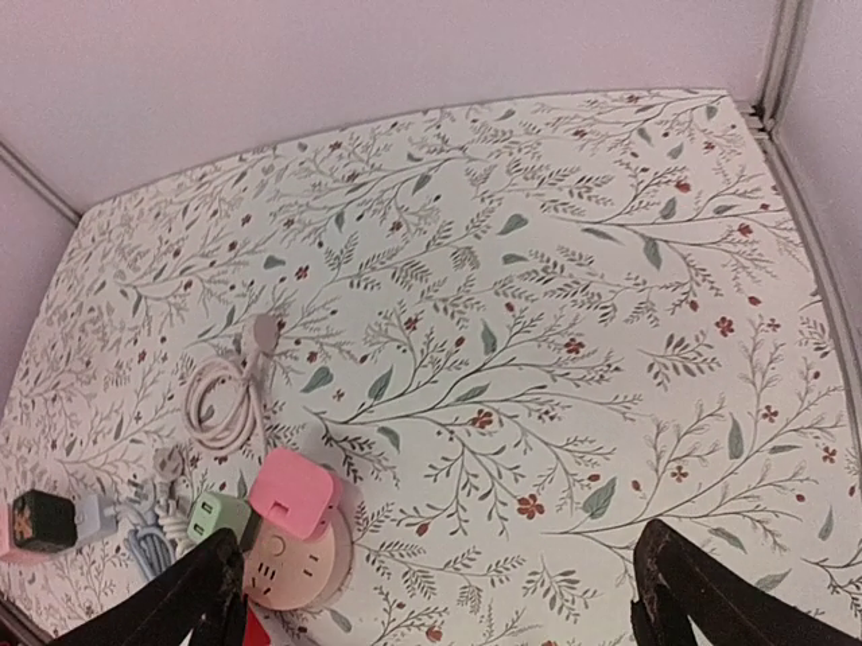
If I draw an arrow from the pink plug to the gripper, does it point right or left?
Right
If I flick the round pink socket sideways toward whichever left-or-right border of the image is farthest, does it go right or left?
Right
